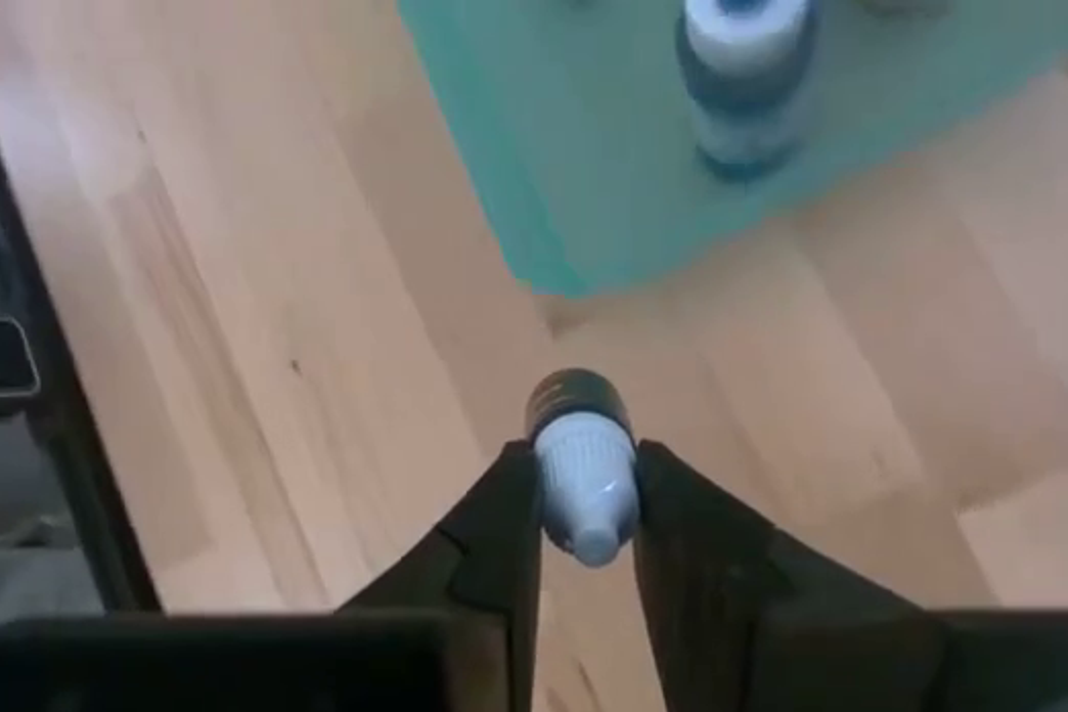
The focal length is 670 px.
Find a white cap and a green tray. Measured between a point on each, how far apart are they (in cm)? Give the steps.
White cap: at (584, 440), depth ≈ 9.8 cm
Green tray: at (553, 70), depth ≈ 26.0 cm
Gap in the image plane ≈ 12.8 cm
Depth gap = 26.0 - 9.8 = 16.2 cm
Total distance = √(gap in the image plane² + depth gap²) = √(12.8² + 16.2²) = 20.6 cm
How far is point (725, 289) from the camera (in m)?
0.239
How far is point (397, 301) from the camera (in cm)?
28.1
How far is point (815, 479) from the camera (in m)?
0.229
